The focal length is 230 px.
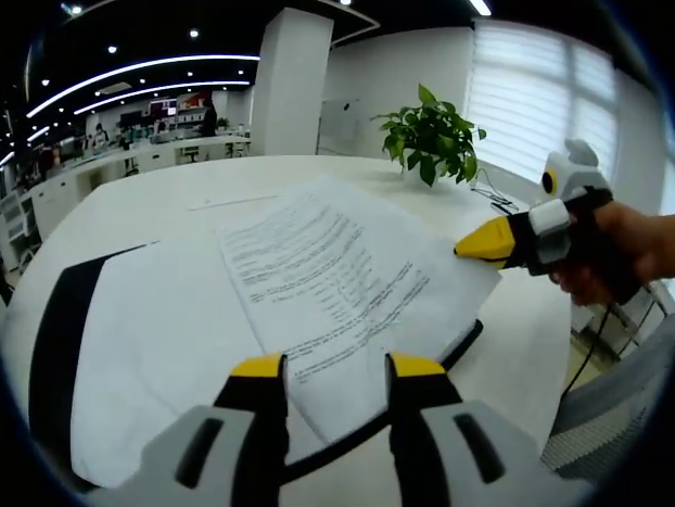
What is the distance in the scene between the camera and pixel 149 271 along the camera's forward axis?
195 millimetres

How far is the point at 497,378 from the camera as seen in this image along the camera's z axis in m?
0.143

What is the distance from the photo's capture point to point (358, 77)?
105.96 inches

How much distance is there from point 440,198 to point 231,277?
0.656 meters

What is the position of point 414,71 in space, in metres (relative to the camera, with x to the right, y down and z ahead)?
(0.951, -2.252, 2.037)

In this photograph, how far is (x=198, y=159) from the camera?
3.769m

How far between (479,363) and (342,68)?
4.164m

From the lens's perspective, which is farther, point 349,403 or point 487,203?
point 487,203

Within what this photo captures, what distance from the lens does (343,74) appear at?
289.4cm

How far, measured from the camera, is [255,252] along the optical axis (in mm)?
251

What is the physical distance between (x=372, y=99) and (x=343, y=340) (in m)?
3.340

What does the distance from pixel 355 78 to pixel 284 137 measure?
156.9cm

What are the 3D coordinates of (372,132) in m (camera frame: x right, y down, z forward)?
(0.480, -1.631, 2.767)

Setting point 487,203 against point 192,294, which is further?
point 487,203

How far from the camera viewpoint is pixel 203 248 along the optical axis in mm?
246

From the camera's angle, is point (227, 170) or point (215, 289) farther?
point (227, 170)

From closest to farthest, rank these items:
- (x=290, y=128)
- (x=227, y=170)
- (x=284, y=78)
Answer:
1. (x=227, y=170)
2. (x=284, y=78)
3. (x=290, y=128)

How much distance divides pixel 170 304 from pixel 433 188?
0.863 metres

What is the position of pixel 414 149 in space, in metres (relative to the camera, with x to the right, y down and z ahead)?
(0.256, -0.348, 0.678)

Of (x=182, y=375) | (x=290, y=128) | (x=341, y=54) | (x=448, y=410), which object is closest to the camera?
(x=448, y=410)

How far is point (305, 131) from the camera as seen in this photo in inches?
103.76

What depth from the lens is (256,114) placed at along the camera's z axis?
7.892ft

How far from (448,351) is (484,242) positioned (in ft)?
0.315
